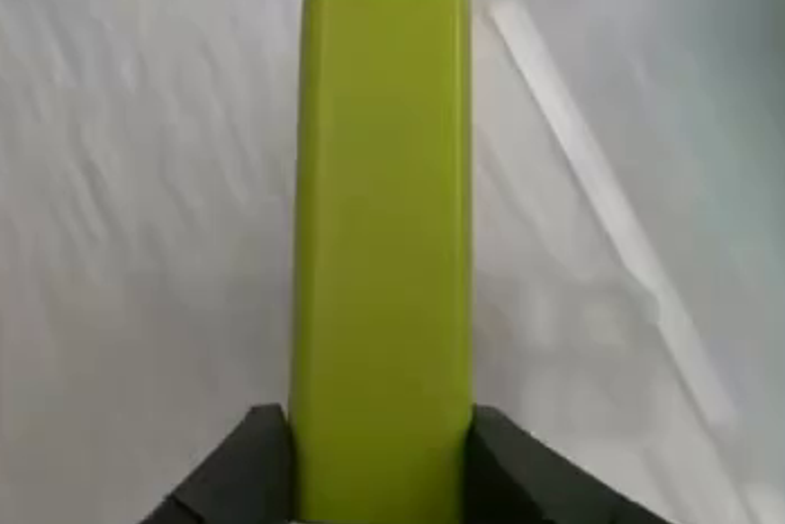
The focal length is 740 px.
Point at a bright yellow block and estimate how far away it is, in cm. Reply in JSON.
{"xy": [379, 405], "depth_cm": 9.5}
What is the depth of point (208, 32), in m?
0.153
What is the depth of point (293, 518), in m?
0.094
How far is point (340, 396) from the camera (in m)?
0.095
